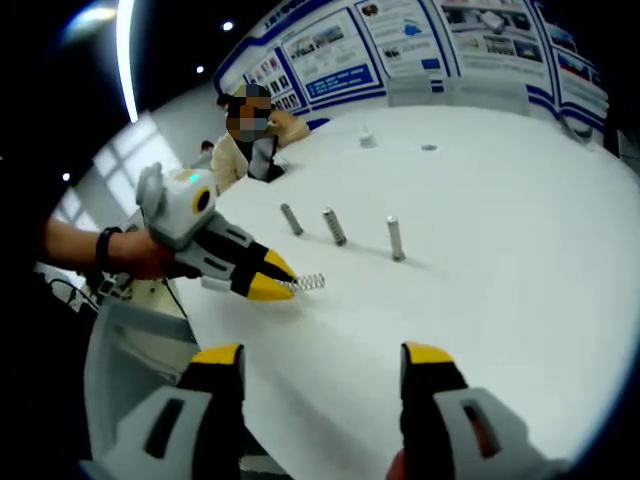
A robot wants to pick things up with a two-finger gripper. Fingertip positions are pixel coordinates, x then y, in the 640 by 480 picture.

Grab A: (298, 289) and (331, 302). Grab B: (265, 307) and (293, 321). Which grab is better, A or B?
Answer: A

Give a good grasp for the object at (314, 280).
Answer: [[297, 296], [336, 285]]

